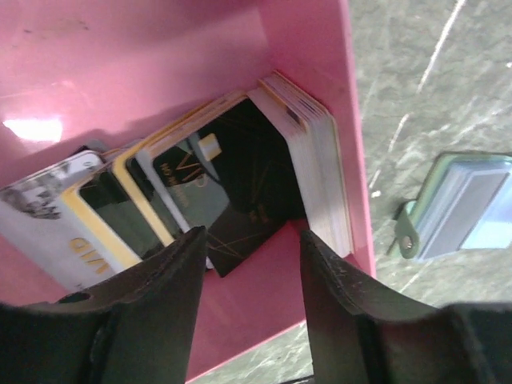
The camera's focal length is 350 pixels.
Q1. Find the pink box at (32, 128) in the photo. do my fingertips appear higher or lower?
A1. The fingertips are lower in the photo.

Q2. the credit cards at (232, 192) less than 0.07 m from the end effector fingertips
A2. yep

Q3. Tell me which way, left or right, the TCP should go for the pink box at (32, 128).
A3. Hmm, left.

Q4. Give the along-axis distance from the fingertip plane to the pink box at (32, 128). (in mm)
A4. Roughly 27 mm.

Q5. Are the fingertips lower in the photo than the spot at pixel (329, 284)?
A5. Nope.

